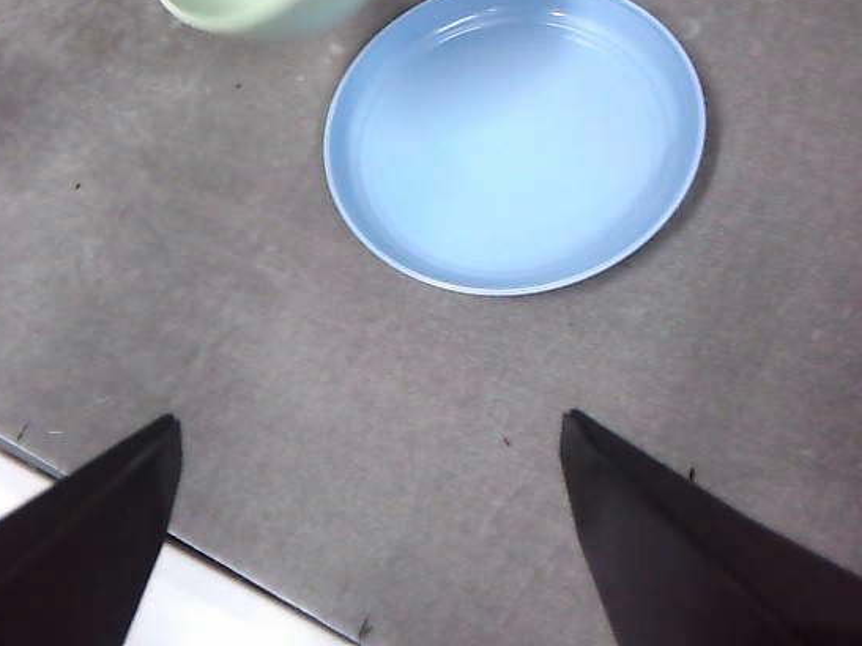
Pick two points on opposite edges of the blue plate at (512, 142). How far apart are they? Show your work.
Physical size ≈ 19.9 cm
Edge pixels: (325, 135), (703, 135)
Size in pixels = 703 − 325 = 378 px
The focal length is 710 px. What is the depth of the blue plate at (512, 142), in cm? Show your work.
Depth = focal length × physical size / size in pixels = 710 × 19.9 / 378 = 37.4 cm
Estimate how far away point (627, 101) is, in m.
0.393
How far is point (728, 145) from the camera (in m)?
0.376
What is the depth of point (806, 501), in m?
0.304
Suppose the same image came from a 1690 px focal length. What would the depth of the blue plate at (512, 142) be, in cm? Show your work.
Depth = focal length × physical size / size in pixels = 1690 × 19.9 / 378 = 89.0 cm
